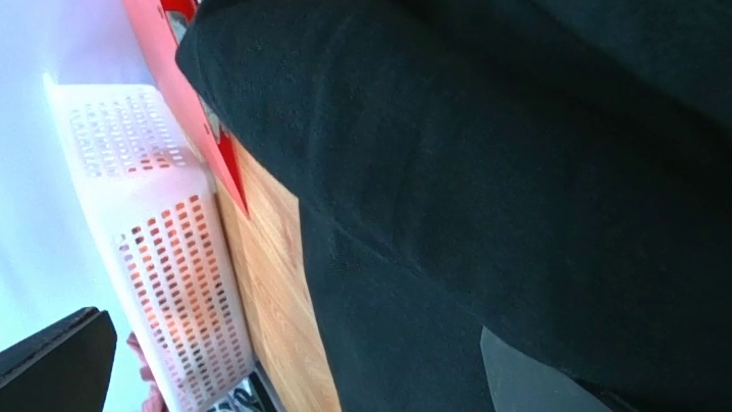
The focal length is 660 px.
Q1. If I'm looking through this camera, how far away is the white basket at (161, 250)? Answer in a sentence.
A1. Measured from the camera, the white basket is 21.9 inches away.

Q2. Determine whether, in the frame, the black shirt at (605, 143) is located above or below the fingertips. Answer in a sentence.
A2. The black shirt at (605, 143) appears above the fingertips in the frame.

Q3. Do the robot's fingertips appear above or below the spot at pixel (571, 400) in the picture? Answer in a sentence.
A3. In the picture, the robot's fingertips are above the spot at pixel (571, 400).

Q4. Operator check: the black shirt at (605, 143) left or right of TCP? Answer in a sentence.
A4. From the hand's current position, the black shirt is to the right.

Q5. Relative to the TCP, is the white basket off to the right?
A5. nope

